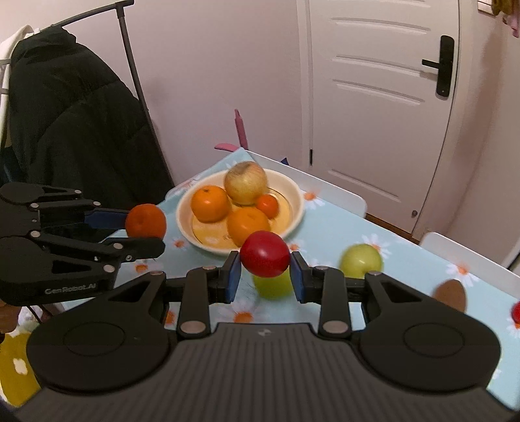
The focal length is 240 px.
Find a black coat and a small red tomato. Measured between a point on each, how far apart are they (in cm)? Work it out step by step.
Black coat: at (80, 130), depth ≈ 41.5 cm
Small red tomato: at (264, 252), depth ≈ 13.3 cm
Gap across the image ≈ 45.7 cm
Depth gap = 41.5 − 13.3 = 28.2 cm
Straight-line distance = √(gap across the image² + depth gap²) = √(45.7² + 28.2²) = 53.7 cm
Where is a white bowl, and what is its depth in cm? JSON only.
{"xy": [279, 182], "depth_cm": 42.1}
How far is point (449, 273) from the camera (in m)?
0.261
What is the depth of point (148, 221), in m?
0.179
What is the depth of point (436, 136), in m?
0.873
